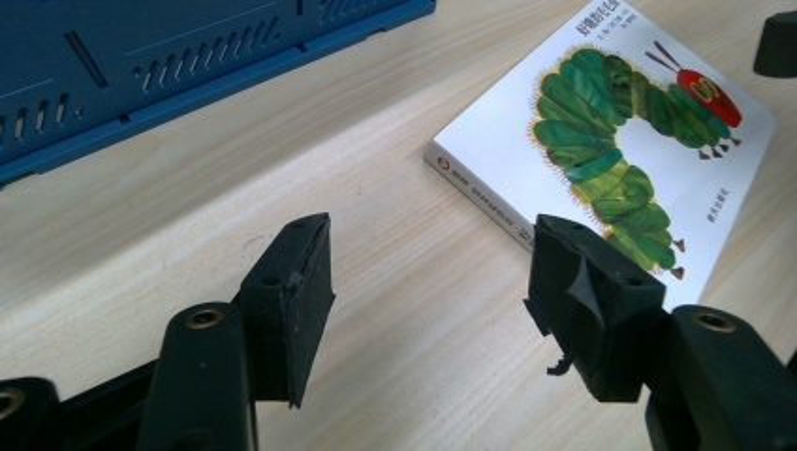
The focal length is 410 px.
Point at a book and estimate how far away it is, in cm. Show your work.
Location: (613, 139)
Edge pixels: (507, 73), (726, 238)
Size in pixels = sqrt((726 - 507)**2 + (238 - 73)**2) = 274 px
Actual size ~ 13.0 cm
Distance from the camera = focal length * actual size / size in pixels = 410 * 13.0 / 274 = 19.5 cm
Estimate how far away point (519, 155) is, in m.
0.18
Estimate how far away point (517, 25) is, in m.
0.24
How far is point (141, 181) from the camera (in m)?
0.16
